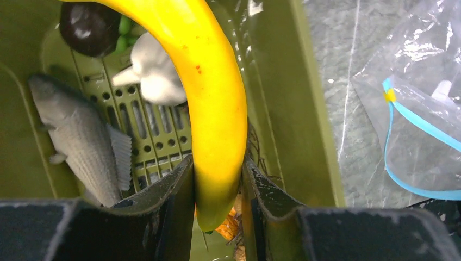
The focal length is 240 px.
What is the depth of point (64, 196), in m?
0.267
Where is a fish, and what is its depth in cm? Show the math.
Position in the image: (92, 145)
Endpoints: (32, 98), (129, 185)
Apparent size = √((129 − 32)² + (185 − 98)²) = 130 px
Actual size ≈ 13.8 cm
Depth = focal length × actual size ÷ apparent size = 240 × 13.8 ÷ 130 = 25.5 cm
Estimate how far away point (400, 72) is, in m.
0.353
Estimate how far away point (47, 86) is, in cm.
24.6
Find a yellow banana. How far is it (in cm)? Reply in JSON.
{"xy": [180, 21], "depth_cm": 9.7}
